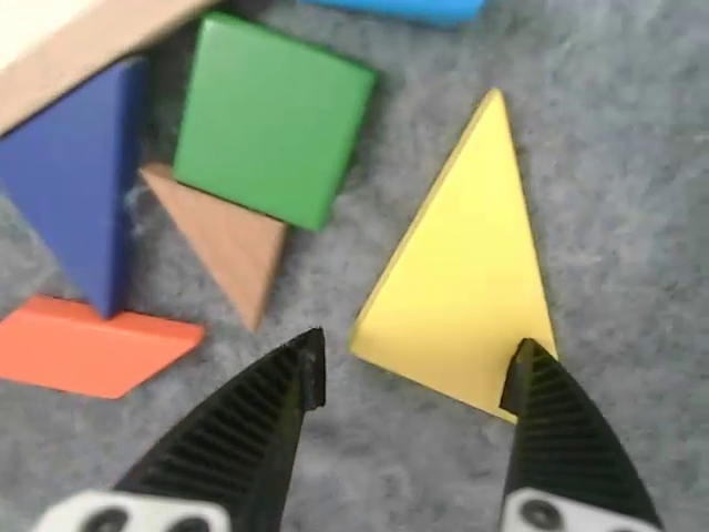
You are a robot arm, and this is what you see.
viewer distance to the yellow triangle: 127 millimeters
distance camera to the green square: 107 millimeters
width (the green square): 37 millimeters
